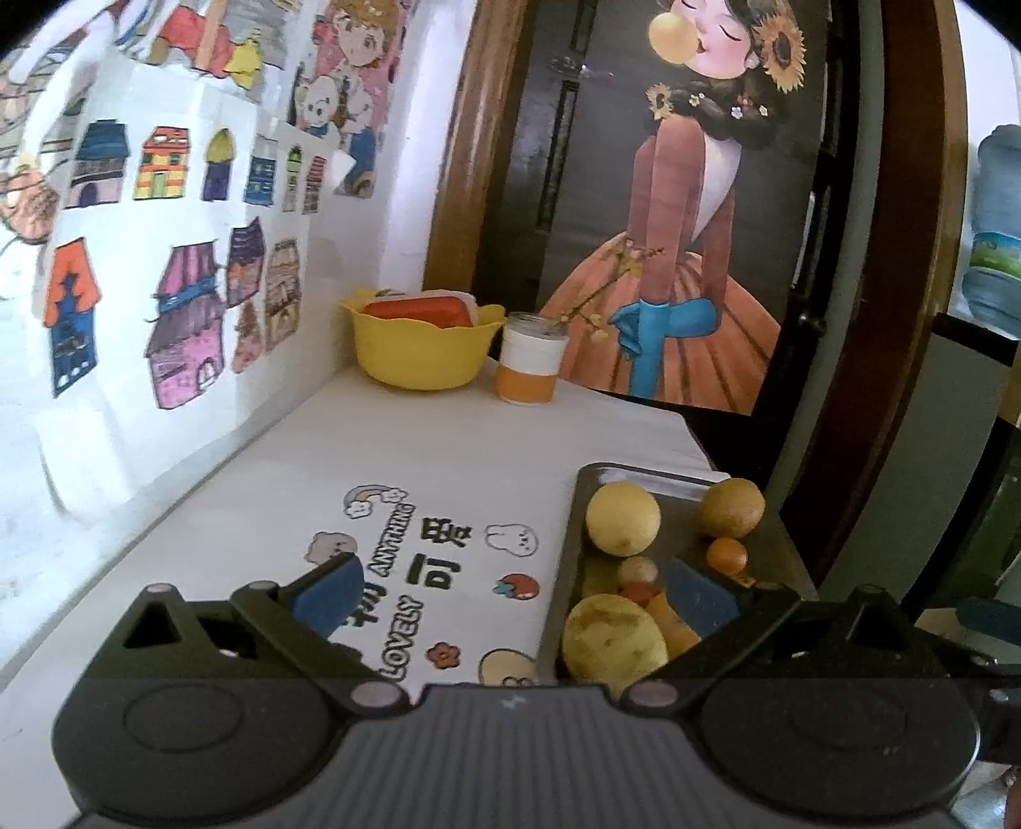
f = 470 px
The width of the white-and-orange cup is 7.7 centimeters.
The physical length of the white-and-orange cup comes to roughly 11.4 centimeters.
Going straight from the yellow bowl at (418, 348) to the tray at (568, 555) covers 30.5 centimeters.
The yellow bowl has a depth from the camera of 51.9 centimeters.
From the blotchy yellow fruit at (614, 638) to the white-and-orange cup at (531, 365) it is 41.5 centimeters.
